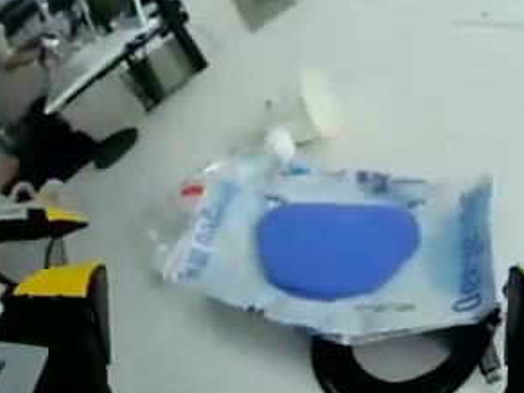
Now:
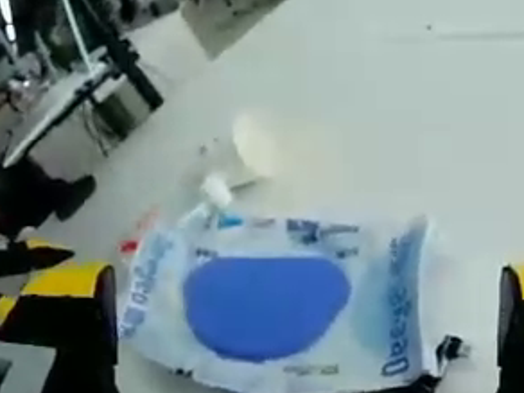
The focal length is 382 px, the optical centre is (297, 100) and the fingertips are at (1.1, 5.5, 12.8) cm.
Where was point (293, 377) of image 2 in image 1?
[368, 314]
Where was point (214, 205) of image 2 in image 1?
[277, 158]
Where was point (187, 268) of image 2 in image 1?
[258, 212]
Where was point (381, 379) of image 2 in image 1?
[453, 315]
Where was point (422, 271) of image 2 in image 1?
[492, 220]
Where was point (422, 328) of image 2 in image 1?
[494, 268]
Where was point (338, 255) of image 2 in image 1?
[409, 204]
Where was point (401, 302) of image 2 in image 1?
[472, 246]
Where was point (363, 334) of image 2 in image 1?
[434, 275]
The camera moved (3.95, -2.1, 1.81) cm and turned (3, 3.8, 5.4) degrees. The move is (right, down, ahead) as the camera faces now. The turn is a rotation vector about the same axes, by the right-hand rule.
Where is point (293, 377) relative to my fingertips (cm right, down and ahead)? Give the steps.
Match in image 1: (368, 314)
Lens distortion: too large to triangulate
Depth ≈ 15.6 cm
Right of the camera ≈ -0.2 cm
Down from the camera ≈ 14.1 cm
Offset = (right, down, depth) − fingertips = (-0.2, 14.1, 15.6) − (1.1, 5.5, 12.8) = (-1.3, 8.6, 2.8) cm
Would closing now pinch that exact spot? no
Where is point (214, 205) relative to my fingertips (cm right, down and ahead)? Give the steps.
Match in image 1: (277, 158)
Lens distortion: too large to triangulate
Depth ≈ 33.0 cm
Right of the camera ≈ -7.5 cm
Down from the camera ≈ 9.5 cm
Offset = (right, down, depth) − fingertips = (-7.5, 9.5, 33.0) − (1.1, 5.5, 12.8) = (-8.6, 4.0, 20.2) cm
Would closing now pinch that exact spot? no
